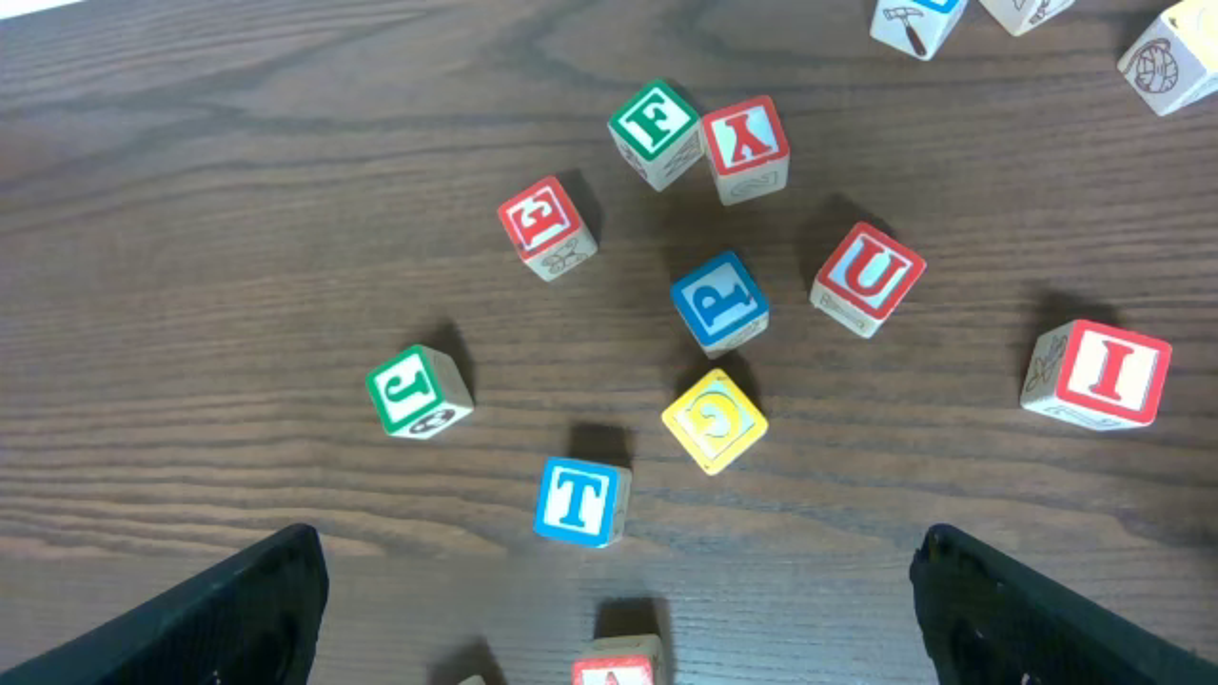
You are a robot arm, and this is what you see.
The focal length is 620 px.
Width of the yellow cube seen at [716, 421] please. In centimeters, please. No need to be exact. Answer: 3
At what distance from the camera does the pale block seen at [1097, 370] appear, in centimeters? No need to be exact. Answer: 21
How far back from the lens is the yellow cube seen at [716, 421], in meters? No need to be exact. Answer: 0.23
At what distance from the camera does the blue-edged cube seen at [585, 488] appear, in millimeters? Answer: 239
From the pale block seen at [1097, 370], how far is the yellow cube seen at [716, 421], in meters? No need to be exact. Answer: 0.13
